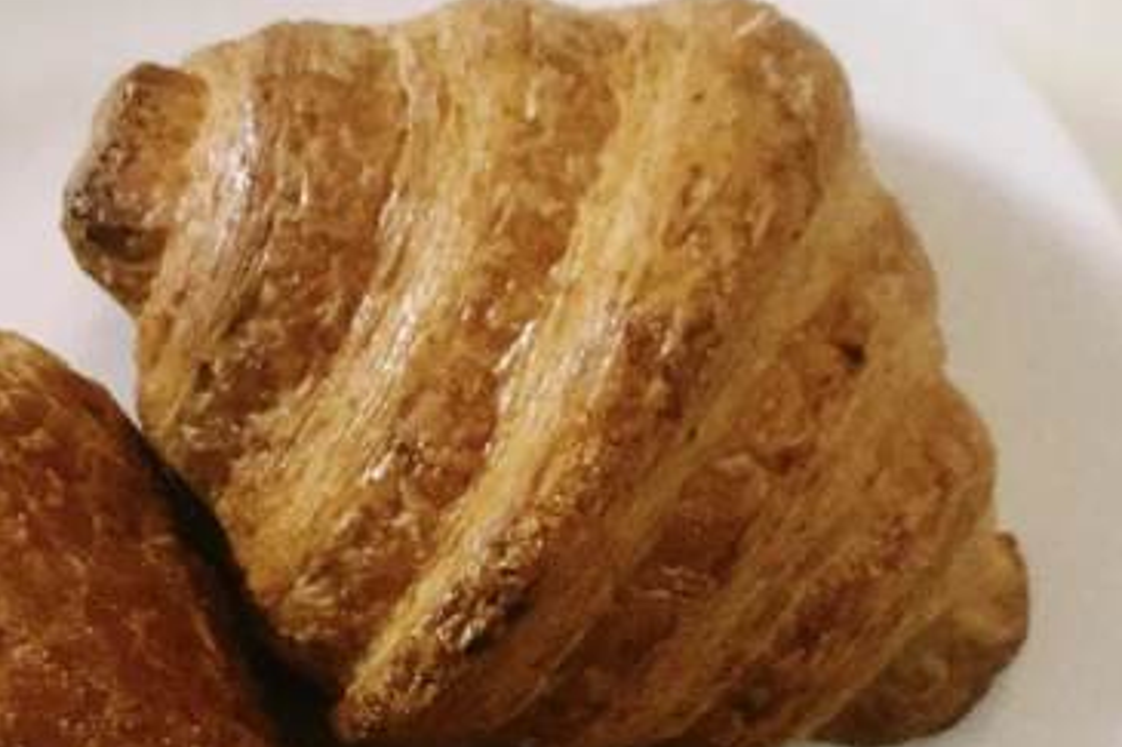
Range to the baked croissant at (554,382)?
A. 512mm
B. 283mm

B.

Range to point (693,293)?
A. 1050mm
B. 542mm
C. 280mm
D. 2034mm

C.

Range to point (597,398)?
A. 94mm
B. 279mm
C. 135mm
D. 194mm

B.

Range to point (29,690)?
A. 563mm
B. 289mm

B.

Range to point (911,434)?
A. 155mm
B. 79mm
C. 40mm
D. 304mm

D.

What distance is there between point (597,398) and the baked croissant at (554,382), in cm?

0.6cm.

